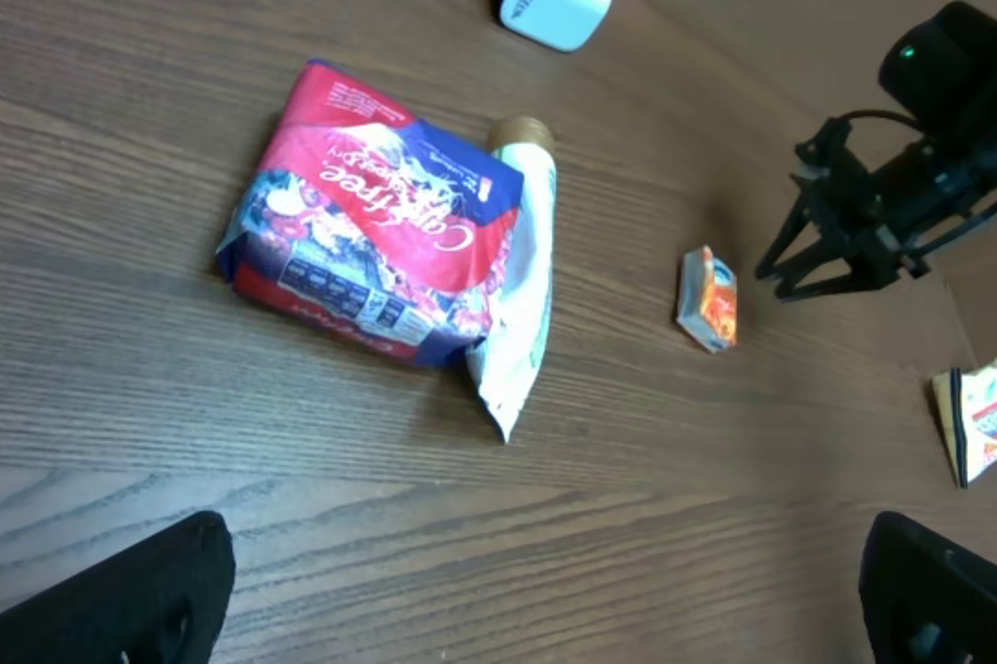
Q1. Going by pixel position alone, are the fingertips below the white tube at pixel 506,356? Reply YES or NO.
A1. YES.

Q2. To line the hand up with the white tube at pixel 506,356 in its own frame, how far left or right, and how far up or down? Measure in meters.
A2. Left: 0.016 meters; down: 0.083 meters.

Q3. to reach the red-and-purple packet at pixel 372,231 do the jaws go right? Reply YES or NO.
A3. NO.

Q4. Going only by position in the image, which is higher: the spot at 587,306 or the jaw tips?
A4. The spot at 587,306.

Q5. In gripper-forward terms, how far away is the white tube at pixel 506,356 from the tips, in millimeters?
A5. 217 millimeters.

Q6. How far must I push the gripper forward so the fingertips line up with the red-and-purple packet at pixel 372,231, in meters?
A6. 0.211 meters.

